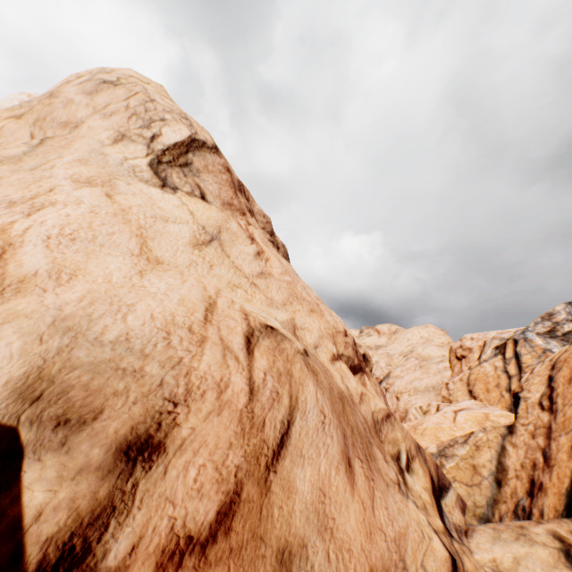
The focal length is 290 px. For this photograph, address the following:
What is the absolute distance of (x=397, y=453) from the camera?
629 centimetres

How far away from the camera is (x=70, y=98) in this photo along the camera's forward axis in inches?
309

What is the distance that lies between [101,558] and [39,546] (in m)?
0.43

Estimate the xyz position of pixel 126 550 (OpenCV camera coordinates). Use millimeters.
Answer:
(-1245, 2068, 2232)

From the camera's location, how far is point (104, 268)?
13.1 ft

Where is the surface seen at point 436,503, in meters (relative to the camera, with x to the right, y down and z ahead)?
(3.41, 4.93, 6.48)

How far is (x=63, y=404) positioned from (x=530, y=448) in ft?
61.2

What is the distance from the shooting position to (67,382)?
273cm

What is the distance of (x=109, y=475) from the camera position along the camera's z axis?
8.04ft

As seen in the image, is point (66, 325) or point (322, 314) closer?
point (66, 325)

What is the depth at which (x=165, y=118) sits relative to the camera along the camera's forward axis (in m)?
8.19

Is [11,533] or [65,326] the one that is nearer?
[11,533]

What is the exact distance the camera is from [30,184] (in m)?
4.58

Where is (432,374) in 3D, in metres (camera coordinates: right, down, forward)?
(17.02, 10.25, 33.31)

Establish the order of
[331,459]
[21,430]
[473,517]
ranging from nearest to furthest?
[21,430], [331,459], [473,517]

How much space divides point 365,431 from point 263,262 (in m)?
4.26

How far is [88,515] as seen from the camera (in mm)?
2246

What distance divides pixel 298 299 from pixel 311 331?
941 mm

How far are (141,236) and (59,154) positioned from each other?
2.75 m

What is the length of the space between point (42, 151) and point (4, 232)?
3129 millimetres

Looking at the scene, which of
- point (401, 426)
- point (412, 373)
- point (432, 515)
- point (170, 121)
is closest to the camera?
point (432, 515)

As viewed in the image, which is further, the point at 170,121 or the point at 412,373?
the point at 412,373

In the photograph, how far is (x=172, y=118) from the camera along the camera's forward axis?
27.3 ft
